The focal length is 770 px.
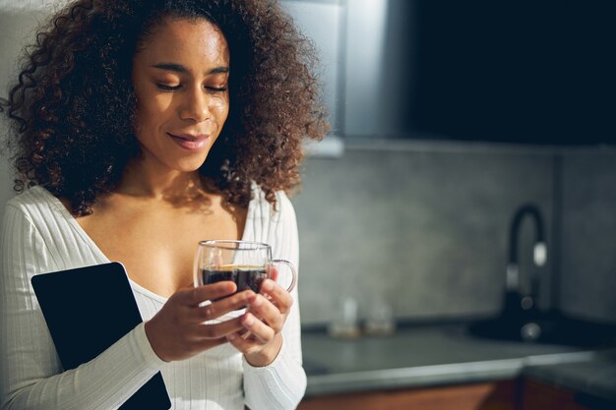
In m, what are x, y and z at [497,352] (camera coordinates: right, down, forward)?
(0.58, 0.45, 2.37)

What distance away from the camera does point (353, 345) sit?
243cm

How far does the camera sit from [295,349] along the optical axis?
54.8 inches

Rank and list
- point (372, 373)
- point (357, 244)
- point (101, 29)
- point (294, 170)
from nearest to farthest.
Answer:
1. point (101, 29)
2. point (294, 170)
3. point (372, 373)
4. point (357, 244)

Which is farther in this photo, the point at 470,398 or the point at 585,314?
the point at 585,314

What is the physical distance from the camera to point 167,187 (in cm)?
138

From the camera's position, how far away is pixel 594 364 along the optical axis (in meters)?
2.28

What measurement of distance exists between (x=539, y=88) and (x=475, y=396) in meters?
0.98

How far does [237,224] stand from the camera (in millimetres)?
1421

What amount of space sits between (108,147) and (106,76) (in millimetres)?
123

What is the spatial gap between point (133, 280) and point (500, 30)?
1.57m

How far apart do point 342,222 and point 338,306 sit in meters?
0.28

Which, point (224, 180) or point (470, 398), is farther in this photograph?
point (470, 398)

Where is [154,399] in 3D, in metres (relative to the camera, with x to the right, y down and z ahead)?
(-0.25, 0.31, 1.24)

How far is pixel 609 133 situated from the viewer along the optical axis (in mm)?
2396

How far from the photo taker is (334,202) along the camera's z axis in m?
2.63

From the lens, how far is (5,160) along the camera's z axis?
4.47ft

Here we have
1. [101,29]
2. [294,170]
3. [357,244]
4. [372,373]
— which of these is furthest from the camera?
[357,244]

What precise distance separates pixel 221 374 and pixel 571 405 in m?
1.23

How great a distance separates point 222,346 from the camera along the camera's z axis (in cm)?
133

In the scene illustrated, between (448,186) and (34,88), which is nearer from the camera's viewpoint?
(34,88)

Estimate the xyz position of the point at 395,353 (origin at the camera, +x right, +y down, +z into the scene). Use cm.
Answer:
(26, 45, 233)

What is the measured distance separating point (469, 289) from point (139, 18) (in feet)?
6.41
